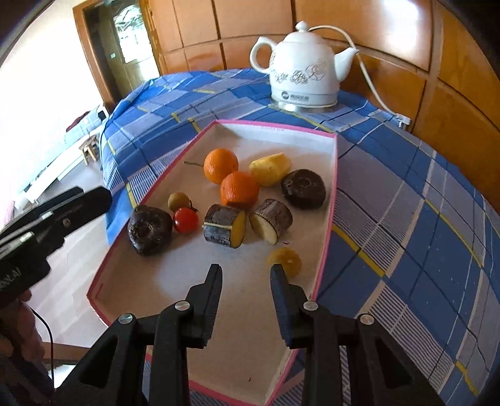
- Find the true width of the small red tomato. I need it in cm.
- 2.5 cm
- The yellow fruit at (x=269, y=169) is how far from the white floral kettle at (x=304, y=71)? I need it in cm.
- 24.0 cm
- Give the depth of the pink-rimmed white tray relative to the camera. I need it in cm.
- 11.7 cm
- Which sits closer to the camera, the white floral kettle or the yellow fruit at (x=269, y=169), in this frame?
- The yellow fruit
